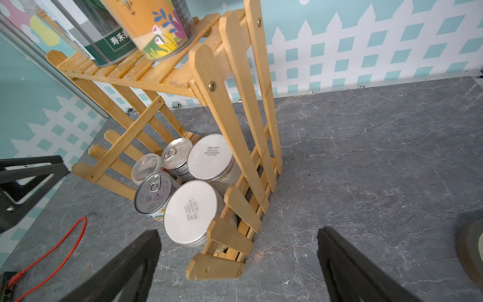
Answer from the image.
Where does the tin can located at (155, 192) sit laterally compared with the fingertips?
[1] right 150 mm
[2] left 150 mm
[2] left 150 mm
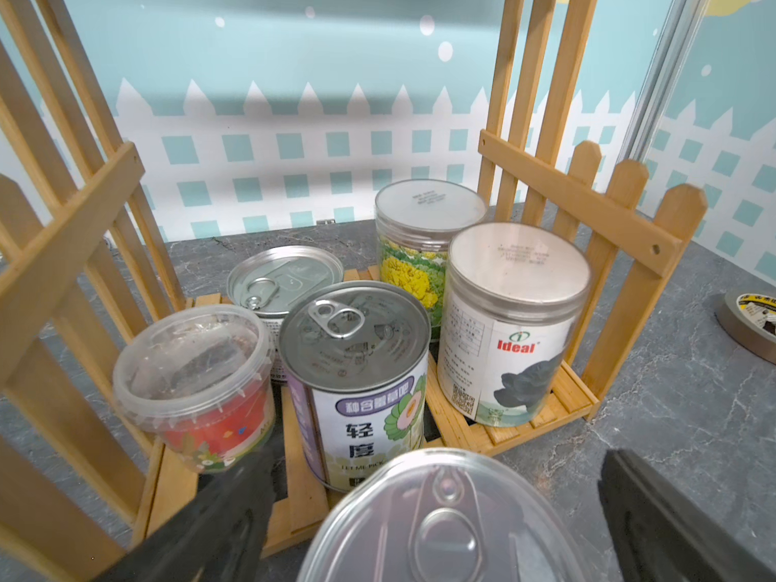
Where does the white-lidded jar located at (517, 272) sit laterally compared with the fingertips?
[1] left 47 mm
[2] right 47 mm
[2] right 47 mm
